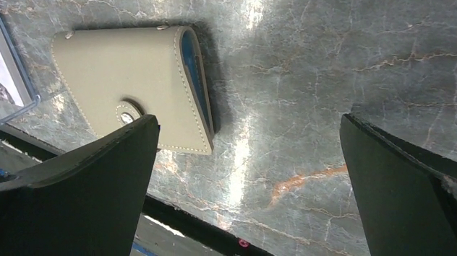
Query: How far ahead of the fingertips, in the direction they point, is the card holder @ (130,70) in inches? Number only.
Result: 1.5
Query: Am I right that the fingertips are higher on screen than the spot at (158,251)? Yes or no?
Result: Yes
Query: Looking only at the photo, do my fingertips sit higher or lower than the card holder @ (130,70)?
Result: Lower
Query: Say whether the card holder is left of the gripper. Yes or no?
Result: Yes
